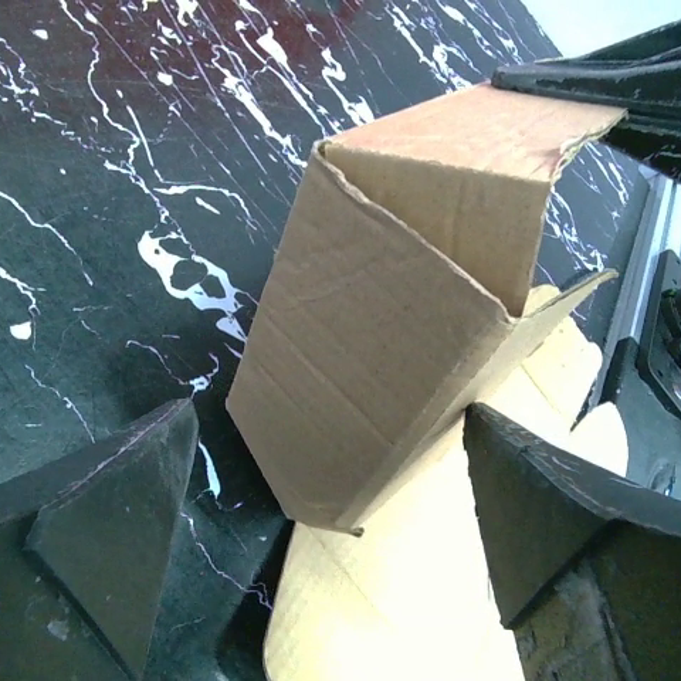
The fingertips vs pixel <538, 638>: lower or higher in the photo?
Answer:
Higher
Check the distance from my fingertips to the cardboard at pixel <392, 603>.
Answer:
Roughly 3.7 inches
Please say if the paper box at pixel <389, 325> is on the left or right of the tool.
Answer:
Right
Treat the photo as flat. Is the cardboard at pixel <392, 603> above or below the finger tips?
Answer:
Below
